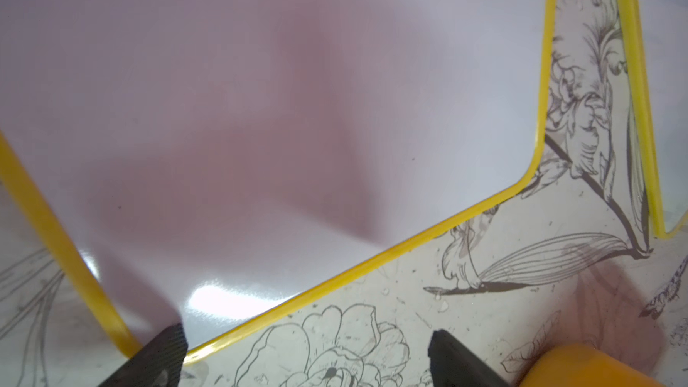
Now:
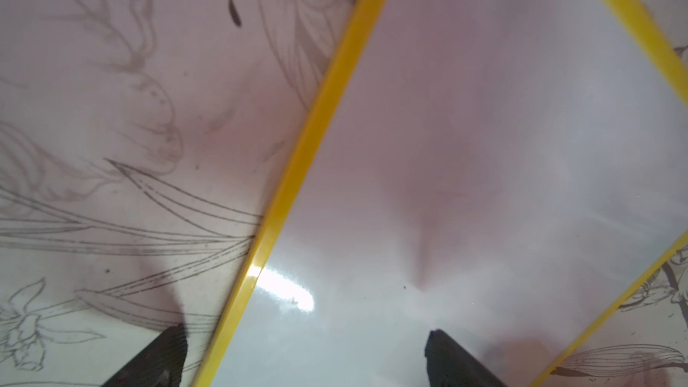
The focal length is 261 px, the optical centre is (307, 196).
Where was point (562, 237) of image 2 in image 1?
[390, 113]
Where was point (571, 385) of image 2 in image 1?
[514, 302]
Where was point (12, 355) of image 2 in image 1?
out of view
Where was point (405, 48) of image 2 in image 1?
out of view
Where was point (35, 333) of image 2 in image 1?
out of view
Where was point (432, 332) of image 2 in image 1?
on the gripper
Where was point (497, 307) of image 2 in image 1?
[360, 218]
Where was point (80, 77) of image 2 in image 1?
out of view
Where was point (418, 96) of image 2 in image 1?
out of view
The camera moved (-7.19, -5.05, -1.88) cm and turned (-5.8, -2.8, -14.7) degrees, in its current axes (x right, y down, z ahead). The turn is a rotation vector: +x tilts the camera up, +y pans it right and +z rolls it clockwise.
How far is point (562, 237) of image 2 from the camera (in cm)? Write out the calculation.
In image 1: (390, 113)
Lens distortion: small
Without the rotation = (390, 113) rotated by (5.8, 2.8, 14.7) degrees = (430, 108)
Shift in x = 430 - 562 = -132 px
Pixels from centre = 430 - 307 = 123 px
Depth = (focal length * move right - pixels from centre * move ahead) / shift = (261 * (-7.19) - 123 * (-1.88)) / (-132) = (-1876.59 - (-231.24)) / (-132) = -1645.35 / (-132) = 12.5 cm
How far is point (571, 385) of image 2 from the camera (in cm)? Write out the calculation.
In image 1: (514, 302)
Lens distortion: small, but non-square pixels can throw off triangulation
Depth ≈ 20.2 cm
